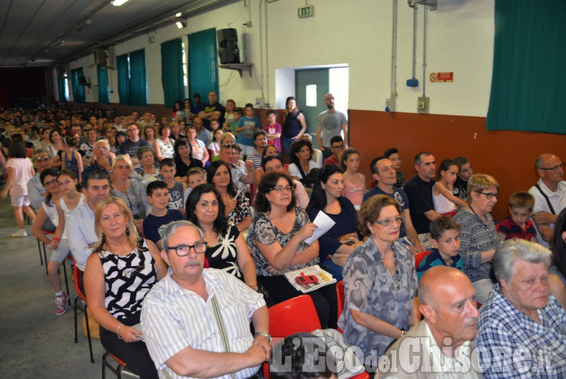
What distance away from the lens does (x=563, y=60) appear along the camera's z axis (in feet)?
16.0

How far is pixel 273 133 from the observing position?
29.7 feet

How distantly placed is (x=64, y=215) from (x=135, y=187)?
840mm

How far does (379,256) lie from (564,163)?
3586mm

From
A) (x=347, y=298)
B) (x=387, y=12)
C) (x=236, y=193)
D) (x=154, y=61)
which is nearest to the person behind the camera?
(x=347, y=298)

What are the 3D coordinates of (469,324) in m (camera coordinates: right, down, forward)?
(0.78, 0.56, 1.86)

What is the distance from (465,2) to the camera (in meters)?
5.76

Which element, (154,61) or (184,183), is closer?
(184,183)

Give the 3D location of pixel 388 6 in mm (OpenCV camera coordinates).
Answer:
(1590, -2751, 6768)

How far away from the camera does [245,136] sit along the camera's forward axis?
28.8ft

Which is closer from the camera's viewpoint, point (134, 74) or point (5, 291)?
point (5, 291)

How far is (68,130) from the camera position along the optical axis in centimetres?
1149

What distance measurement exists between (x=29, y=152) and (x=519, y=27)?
30.2 ft

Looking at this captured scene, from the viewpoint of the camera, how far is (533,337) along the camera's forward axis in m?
2.03

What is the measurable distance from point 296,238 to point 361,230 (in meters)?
0.44

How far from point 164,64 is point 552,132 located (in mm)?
11756

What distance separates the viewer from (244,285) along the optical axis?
2.52 m

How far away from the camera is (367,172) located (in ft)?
25.8

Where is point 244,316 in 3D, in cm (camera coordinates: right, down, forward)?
(-20, 66, 234)

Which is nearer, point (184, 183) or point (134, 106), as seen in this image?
point (184, 183)

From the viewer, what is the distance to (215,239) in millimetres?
3181

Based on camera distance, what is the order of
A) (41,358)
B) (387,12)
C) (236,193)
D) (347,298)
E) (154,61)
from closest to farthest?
(347,298), (41,358), (236,193), (387,12), (154,61)

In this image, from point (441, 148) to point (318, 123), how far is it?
2.68m
